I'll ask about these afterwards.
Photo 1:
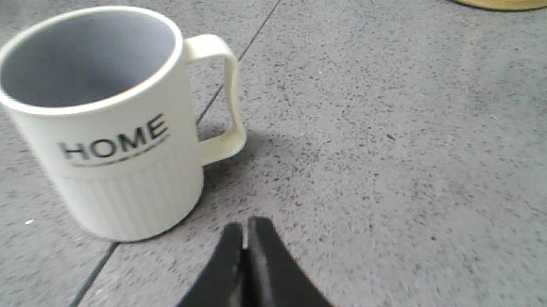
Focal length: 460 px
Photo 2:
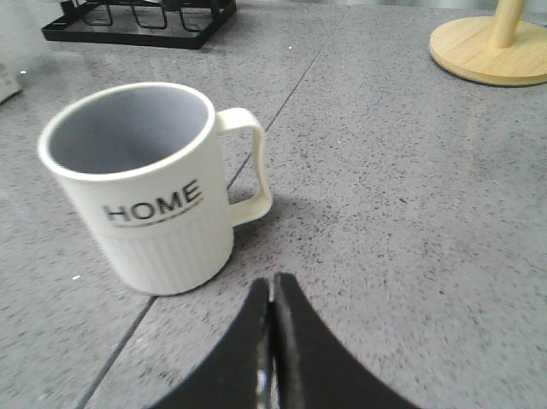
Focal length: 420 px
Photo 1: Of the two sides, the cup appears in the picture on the left.
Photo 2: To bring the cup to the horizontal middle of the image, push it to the right.
